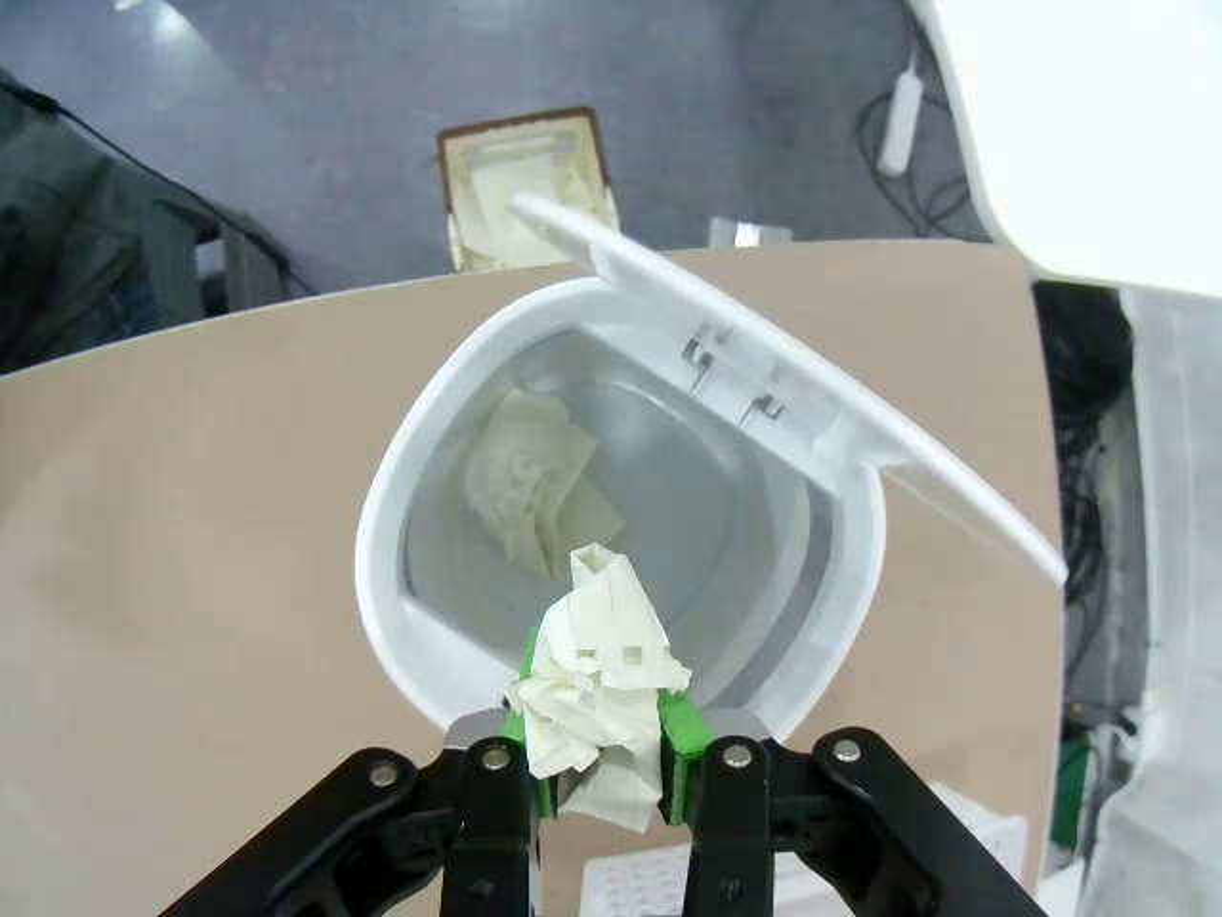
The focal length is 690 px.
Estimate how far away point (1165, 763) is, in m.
1.089
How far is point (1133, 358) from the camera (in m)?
1.179
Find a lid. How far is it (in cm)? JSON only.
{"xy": [787, 396], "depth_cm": 17.5}
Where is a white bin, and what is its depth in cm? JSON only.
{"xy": [736, 405], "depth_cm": 18.6}
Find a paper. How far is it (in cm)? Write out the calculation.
Location: (524, 486)
Opposite edges: (485, 522), (595, 439)
Size in the image = √((595 - 485)² + (522 - 439)²) = 138 px
Actual size ≈ 6.0 cm
Distance from the camera = focal length · actual size / size in the image = 690 · 6.0 / 138 = 30.0 cm
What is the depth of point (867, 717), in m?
0.320
